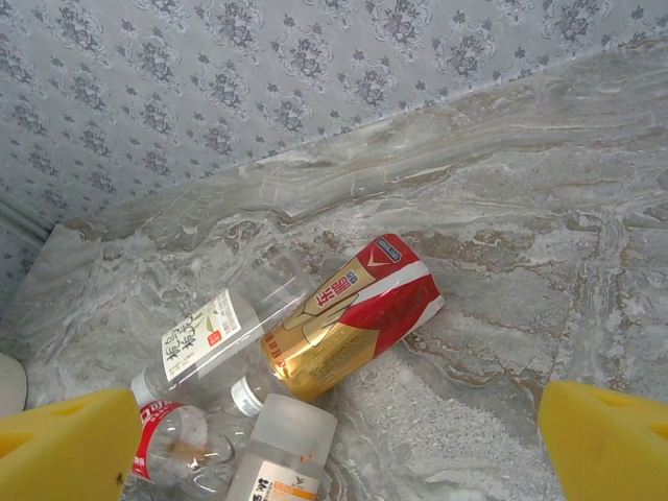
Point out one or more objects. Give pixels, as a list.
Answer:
- clear white-labelled bottle (224, 329)

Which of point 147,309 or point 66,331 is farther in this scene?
point 66,331

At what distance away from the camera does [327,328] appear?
0.30 meters

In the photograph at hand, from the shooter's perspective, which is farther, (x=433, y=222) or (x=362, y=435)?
(x=433, y=222)

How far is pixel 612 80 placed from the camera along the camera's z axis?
0.41m

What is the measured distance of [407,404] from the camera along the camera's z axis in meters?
0.31

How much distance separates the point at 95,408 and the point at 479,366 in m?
0.28

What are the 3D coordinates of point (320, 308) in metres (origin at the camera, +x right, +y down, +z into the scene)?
(-0.011, 0.044, 0.312)

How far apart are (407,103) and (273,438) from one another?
1.389 feet

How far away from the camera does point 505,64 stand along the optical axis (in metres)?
0.48

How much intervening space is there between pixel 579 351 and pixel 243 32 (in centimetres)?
45.7

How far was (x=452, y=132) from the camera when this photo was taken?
45.6 centimetres

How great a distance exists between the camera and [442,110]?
48.5 centimetres

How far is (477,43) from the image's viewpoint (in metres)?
0.46

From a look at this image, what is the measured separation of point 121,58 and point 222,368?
392 millimetres

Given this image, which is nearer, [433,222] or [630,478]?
[630,478]

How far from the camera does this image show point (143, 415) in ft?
1.07

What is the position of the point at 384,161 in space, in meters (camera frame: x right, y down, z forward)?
(0.057, -0.104, 0.474)
